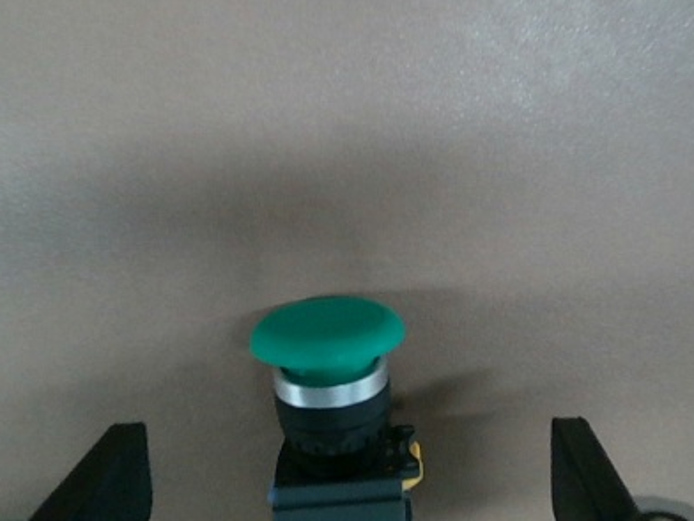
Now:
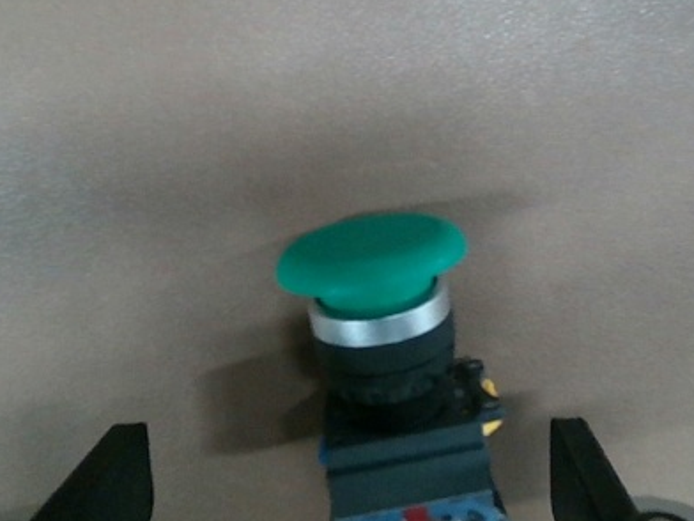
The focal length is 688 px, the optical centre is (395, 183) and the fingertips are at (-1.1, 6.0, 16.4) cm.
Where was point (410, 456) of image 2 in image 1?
[341, 501]
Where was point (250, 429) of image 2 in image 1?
[216, 463]
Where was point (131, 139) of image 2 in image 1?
[132, 184]
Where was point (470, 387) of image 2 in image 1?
[399, 447]
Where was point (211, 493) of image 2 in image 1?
[180, 513]
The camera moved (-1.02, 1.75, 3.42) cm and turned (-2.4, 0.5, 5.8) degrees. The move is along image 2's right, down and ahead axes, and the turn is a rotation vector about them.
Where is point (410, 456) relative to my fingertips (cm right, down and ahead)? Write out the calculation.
Same point in image 1: (341, 501)
Lens distortion: small
With the camera's turn undone = (341, 501) rotated by (2.4, -0.5, -5.8) degrees = (366, 471)
Disparity in x = 366 - 410 = -44 px
Pixels from centre = 366 - 395 = -29 px
Depth = (focal length · move right - pixels from centre · move ahead) / disparity = (688 · (-1.02) - (-29) · 3.42) / (-44) = (-701.76 - (-99.18)) / (-44) = -602.58 / (-44) = 13.7 cm
Right of the camera = (x - centre x) · depth / focal length = (410 - 395) · 13.7 / 688 = 0.3 cm
Down from the camera = (y - centre y) · depth / focal length = (456 - 183) · 13.7 / 688 = 5.4 cm
Offset = (right, down, depth) - fingertips = (0.3, 5.4, 13.7) - (-1.1, 6.0, 16.4) = (1.4, -0.6, -2.7) cm
Is that point where the fingertips would close? maybe
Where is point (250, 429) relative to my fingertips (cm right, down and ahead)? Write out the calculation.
Same point in image 1: (216, 463)
Lens distortion: small, but the parallax is too slight for a reliable depth
Estimated depth ≈ 16.2 cm
Right of the camera = (x - centre x) · depth / focal length = (250 - 395) · 16.2 / 688 = -3.4 cm
Down from the camera = (y - centre y) · depth / focal length = (429 - 183) · 16.2 / 688 = 5.8 cm
Offset = (right, down, depth) - fingertips = (-3.4, 5.8, 16.2) - (-1.1, 6.0, 16.4) = (-2.3, -0.2, -0.2) cm
Is that point where the fingertips would close? maybe
